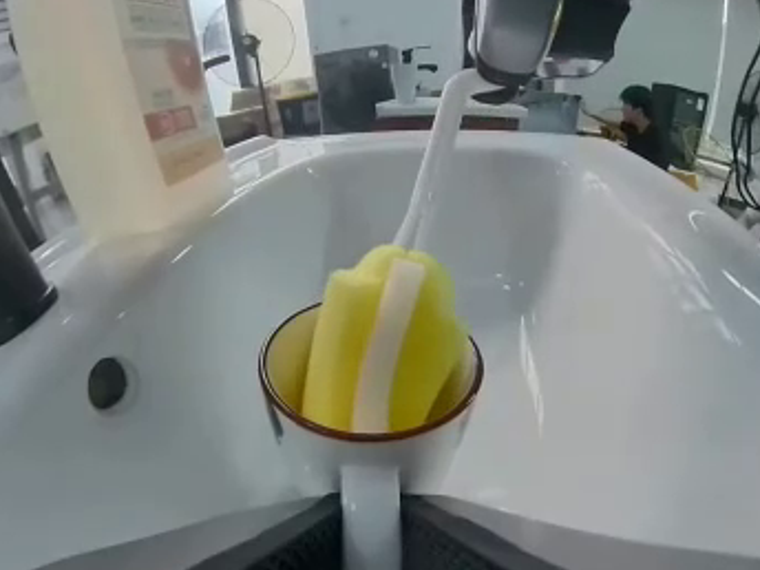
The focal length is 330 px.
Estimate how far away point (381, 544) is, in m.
0.089
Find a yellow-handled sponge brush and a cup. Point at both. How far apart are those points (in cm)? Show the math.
Yellow-handled sponge brush: at (389, 339), depth ≈ 10.5 cm
Cup: at (370, 469), depth ≈ 10.0 cm
Gap in the image plane ≈ 4.1 cm
Depth gap = 10.5 - 10.0 = 0.5 cm
Total distance = √(gap in the image plane² + depth gap²) = √(4.1² + 0.5²) = 4.1 cm
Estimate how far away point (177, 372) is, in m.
0.146
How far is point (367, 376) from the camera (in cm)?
10.6
